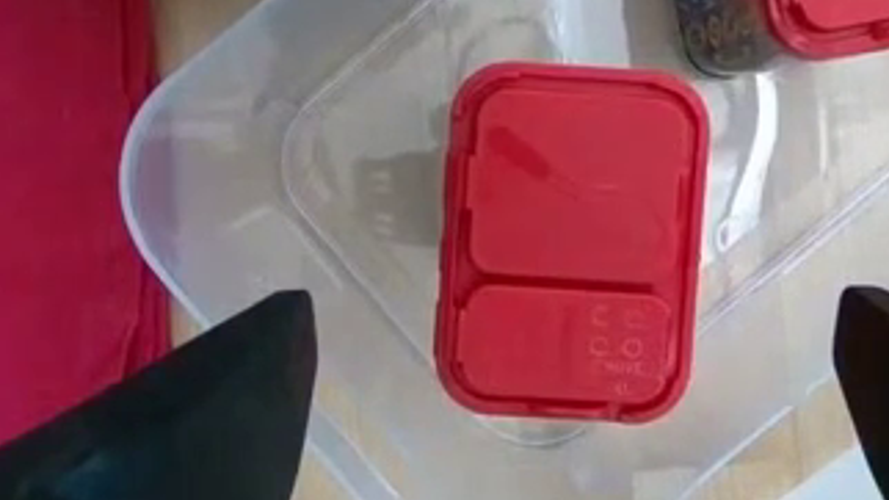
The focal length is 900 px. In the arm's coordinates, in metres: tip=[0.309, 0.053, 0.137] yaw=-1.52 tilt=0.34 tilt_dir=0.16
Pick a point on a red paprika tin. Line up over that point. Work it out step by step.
Red paprika tin: pixel (572, 197)
Spot straight below the gripper: (564, 261)
Offset right in the picture ≈ 0.002 m
Offset up in the picture ≈ 0.012 m
Picture right, in the arm's axes = (cos(yaw), sin(yaw)) = (cos(-1.52), sin(-1.52)) = (0.051, -0.999)
Picture up, in the arm's axes = (-sin(yaw), cos(yaw)) = (0.999, 0.051)
Move = offset right · picture right + offset up · picture up = 0.002 · (0.051, -0.999) + 0.012 · (0.999, 0.051) = (0.012, -0.001) m
Target = tip + move = (0.309, 0.053) + (0.012, -0.001) = (0.321, 0.052) m
Distance to move = √(0.012² + (-0.001)²) = 0.012 m
Lined up before moving (within 0.02 m)? 0.012 < 0.02, so yes
